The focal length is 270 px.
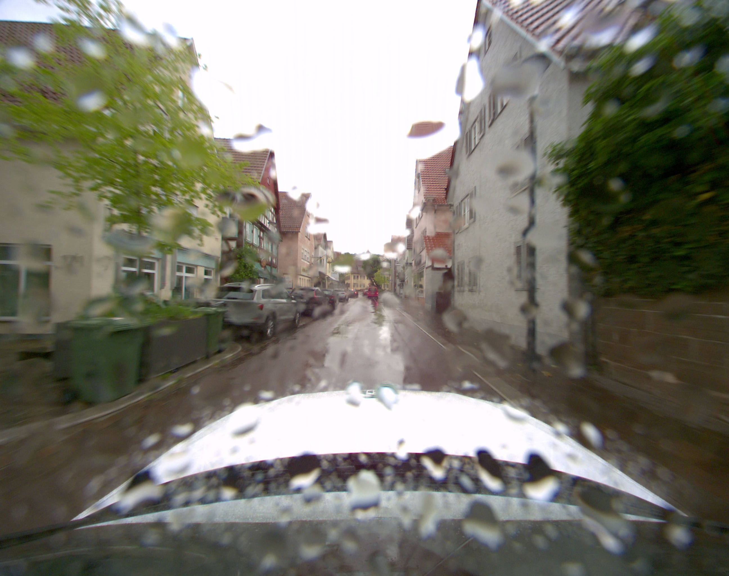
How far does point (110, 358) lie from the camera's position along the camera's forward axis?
11.7 feet

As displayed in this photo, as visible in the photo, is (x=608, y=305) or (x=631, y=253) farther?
(x=608, y=305)

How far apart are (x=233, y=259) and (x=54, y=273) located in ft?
26.0

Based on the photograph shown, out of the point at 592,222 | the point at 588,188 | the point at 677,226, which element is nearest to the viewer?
the point at 677,226

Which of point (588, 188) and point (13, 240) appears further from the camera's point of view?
point (13, 240)

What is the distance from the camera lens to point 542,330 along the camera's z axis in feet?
19.7

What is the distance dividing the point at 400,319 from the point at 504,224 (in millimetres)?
6778

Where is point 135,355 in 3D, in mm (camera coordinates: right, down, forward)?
(-3314, 969, 3866)

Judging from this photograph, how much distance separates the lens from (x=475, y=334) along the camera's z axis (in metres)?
9.08

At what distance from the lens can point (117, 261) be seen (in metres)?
8.28

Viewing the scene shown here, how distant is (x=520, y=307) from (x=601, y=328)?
7.80 ft

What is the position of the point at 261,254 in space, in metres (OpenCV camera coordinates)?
(-8.18, -2.40, 20.69)

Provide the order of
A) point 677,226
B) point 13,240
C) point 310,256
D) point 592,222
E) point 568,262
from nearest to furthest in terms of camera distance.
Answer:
point 677,226 → point 592,222 → point 568,262 → point 13,240 → point 310,256

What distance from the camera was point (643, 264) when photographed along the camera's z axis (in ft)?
12.1

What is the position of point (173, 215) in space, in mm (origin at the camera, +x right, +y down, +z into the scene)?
(-3760, -1344, 5220)

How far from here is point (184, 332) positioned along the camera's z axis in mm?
4970

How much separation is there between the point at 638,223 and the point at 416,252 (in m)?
23.9

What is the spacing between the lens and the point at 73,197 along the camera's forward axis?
4169mm

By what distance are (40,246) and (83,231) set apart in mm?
1190

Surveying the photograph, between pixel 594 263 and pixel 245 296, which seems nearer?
pixel 594 263

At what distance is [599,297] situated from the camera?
4.57 m

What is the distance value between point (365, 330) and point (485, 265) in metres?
4.68

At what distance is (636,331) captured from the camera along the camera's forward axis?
13.0 ft
